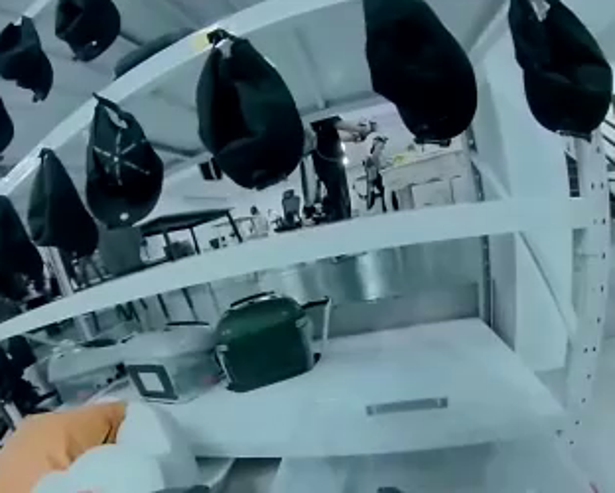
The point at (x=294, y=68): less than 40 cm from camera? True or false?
false

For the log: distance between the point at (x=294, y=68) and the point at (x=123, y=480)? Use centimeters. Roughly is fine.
90

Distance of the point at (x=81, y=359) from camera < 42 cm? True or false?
false

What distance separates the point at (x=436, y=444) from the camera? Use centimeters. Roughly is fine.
47

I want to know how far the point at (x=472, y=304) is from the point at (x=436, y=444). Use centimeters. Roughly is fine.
69

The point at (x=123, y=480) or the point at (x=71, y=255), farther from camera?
point at (x=71, y=255)

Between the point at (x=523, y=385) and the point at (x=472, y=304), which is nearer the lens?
point at (x=523, y=385)

